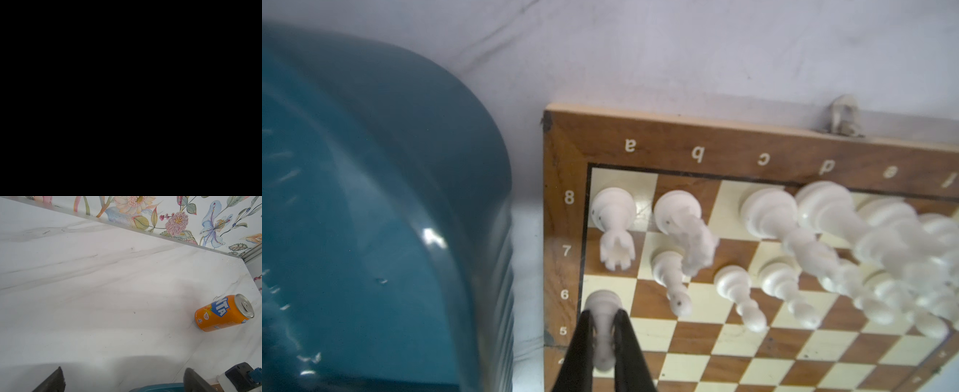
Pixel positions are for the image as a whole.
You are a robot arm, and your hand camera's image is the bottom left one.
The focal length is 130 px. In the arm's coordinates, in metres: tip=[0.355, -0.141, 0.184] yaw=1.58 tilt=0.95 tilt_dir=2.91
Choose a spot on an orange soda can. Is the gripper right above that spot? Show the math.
Orange soda can: at (223, 312)
Going straight down, the gripper lands at: (94, 372)
Gap right in the picture: about 0.272 m
Gap up in the picture: about 0.113 m
Picture right, in the arm's axes = (cos(yaw), sin(yaw)) = (cos(1.58), sin(1.58)) = (-0.009, 1.000)
Picture up, in the arm's axes = (-sin(yaw), cos(yaw)) = (-1.000, -0.009)
Move = gap right * picture right + gap up * picture up = 0.272 * (-0.009, 1.000) + 0.113 * (-1.000, -0.009) = (-0.115, 0.271) m
Target = tip + move = (0.355, -0.141) + (-0.115, 0.271) = (0.240, 0.130) m
Length of the move = sqrt((-0.115)^2 + 0.271^2) = 0.294 m
Lined up (within 0.02 m)? 0.294 >= 0.02, so no
